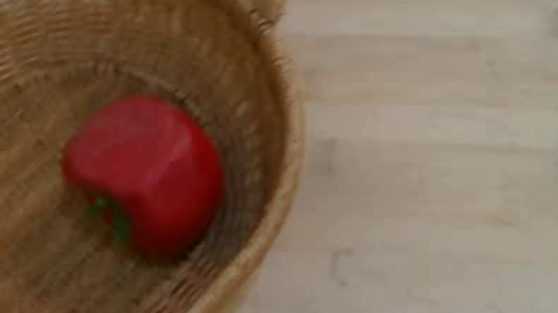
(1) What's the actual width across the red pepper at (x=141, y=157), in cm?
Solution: 8.0 centimetres.
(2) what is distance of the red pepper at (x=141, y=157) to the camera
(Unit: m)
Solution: 0.407 metres.
